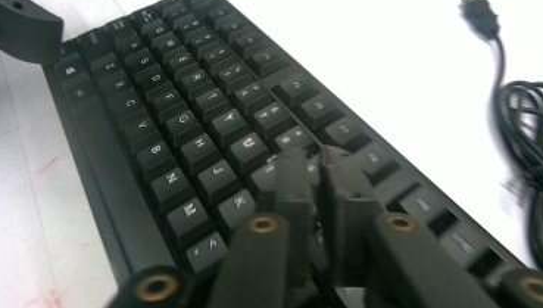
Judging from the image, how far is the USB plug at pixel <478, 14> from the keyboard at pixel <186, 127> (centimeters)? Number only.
21.3
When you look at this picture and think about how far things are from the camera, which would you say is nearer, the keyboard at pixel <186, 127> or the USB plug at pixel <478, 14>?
keyboard
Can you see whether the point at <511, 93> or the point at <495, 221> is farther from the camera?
point at <511, 93>
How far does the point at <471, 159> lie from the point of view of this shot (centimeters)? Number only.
16.0
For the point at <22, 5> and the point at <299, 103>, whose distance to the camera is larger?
point at <299, 103>
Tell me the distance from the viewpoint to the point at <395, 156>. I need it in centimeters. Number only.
13.9
